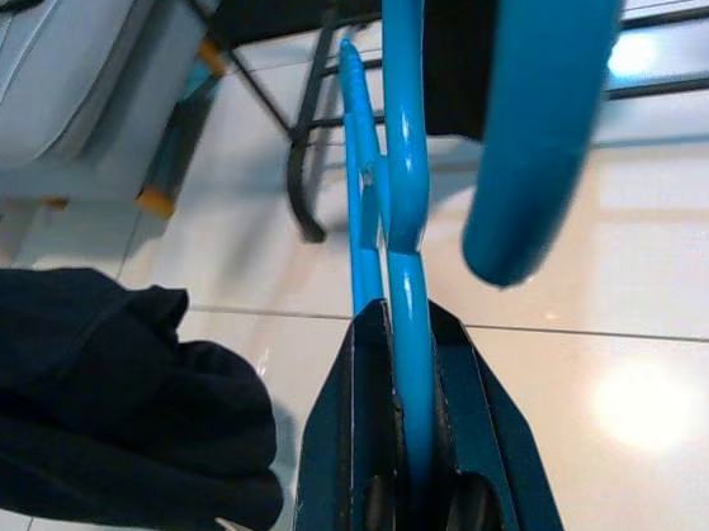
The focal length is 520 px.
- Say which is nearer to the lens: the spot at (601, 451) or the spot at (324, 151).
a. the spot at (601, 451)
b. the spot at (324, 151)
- a. the spot at (601, 451)
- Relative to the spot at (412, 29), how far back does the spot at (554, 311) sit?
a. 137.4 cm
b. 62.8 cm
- b. 62.8 cm
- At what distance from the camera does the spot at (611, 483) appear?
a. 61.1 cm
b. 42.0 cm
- a. 61.1 cm
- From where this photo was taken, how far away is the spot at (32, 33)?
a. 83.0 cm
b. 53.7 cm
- a. 83.0 cm
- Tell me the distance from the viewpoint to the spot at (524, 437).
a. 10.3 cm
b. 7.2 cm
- b. 7.2 cm
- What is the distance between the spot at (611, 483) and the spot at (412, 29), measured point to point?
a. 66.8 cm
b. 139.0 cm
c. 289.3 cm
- a. 66.8 cm
